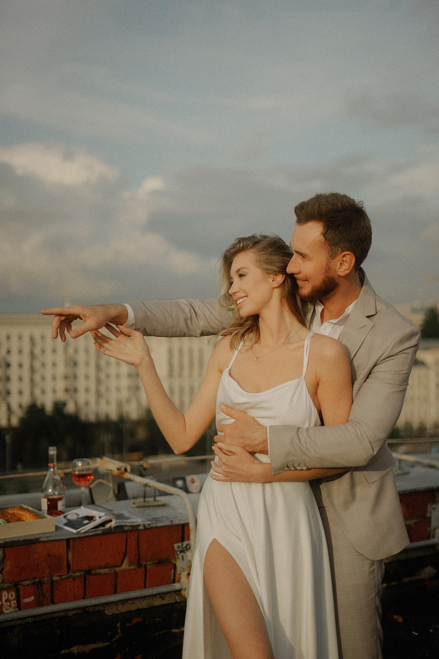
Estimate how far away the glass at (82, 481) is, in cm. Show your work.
Opposite edges: (80, 458), (86, 504)
Real size ≈ 19.9 cm
Size in pixels = √((86 - 80)² + (504 - 458)²) = 46 px
Focal length ≈ 910 px
Distance = focal length × real size / size in pixels = 910 × 19.9 / 46 = 393.7 cm
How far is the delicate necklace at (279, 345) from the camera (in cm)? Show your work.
Opposite edges: (254, 357), (298, 333)
Real size ≈ 13.2 cm
Size in pixels = √((298 - 254)² + (357 - 333)²) = 50 px
Distance = focal length × real size / size in pixels = 910 × 13.2 / 50 = 240.2 cm
